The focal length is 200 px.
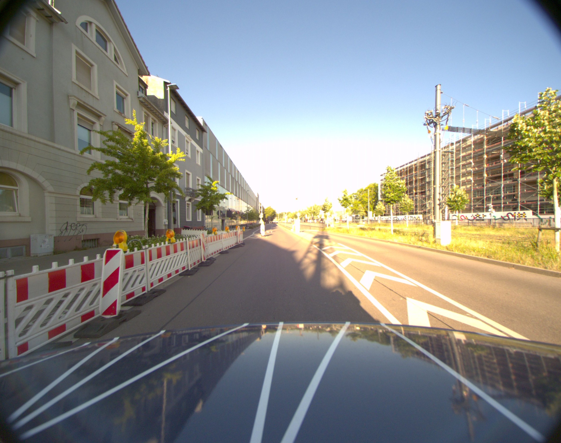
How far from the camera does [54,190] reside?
366 inches

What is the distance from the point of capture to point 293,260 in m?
8.38

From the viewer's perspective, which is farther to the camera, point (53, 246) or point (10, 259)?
point (53, 246)

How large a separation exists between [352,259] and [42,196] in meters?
14.0

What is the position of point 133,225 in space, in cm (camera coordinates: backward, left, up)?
(-1447, 1087, -12)

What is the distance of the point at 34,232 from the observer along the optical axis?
28.2ft

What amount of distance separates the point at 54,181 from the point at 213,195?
37.7 feet

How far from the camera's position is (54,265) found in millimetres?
7723

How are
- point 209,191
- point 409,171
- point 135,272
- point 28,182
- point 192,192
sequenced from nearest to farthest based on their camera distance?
point 135,272, point 28,182, point 209,191, point 192,192, point 409,171

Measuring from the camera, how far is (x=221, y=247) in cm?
1017

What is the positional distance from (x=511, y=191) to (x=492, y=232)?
2752 centimetres

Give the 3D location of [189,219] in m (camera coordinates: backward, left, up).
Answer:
(-24.41, 11.46, 0.48)

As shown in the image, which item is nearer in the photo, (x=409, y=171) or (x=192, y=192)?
(x=192, y=192)

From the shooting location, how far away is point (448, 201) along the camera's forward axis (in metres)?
27.5

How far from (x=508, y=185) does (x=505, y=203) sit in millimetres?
3447

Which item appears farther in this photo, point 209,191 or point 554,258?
point 209,191

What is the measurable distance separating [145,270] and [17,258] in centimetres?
875

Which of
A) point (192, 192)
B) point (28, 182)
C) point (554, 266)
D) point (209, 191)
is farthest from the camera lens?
point (192, 192)

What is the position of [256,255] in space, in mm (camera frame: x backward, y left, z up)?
(-9906, 1274, -1601)

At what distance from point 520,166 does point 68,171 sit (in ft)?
65.1

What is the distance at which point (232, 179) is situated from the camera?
49.8m

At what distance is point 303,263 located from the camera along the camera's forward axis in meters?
7.74

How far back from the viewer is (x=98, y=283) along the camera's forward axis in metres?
3.00
